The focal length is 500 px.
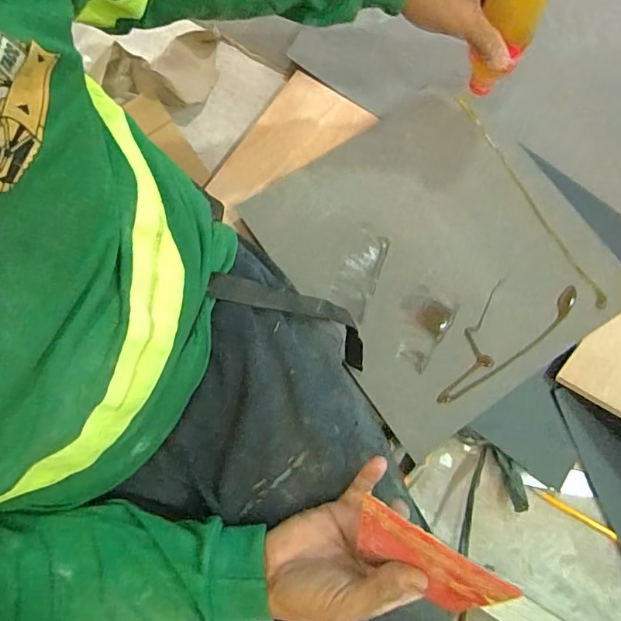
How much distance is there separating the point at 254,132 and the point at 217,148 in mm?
58

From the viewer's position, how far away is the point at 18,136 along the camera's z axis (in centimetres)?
22.7

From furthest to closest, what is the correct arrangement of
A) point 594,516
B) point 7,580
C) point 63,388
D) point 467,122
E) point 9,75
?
1. point 467,122
2. point 594,516
3. point 7,580
4. point 63,388
5. point 9,75

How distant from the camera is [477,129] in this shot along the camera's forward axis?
0.658 m

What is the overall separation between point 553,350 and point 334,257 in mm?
292

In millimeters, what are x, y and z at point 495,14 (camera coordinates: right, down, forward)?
(179, -286, 483)

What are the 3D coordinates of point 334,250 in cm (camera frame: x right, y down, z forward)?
(3.0, -7.6, 62.4)

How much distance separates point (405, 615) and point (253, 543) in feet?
0.547

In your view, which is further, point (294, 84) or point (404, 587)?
point (294, 84)

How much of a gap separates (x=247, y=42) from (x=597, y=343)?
623mm

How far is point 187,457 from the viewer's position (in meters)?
0.426

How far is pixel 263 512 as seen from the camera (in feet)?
1.467

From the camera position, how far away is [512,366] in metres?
0.609

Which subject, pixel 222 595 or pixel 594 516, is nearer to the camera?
pixel 222 595

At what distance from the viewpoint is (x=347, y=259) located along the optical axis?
0.622 meters

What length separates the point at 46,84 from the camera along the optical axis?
9.07 inches

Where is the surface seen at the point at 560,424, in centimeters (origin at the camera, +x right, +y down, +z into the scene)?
(30.4, 13.8, 60.5)

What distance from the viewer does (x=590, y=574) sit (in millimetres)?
573

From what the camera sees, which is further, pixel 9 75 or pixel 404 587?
pixel 404 587

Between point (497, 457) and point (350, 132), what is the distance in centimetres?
45.3

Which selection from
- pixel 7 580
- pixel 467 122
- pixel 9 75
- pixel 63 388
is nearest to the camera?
pixel 9 75

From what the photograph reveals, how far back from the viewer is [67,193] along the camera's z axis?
0.260m

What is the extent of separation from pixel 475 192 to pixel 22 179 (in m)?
0.542
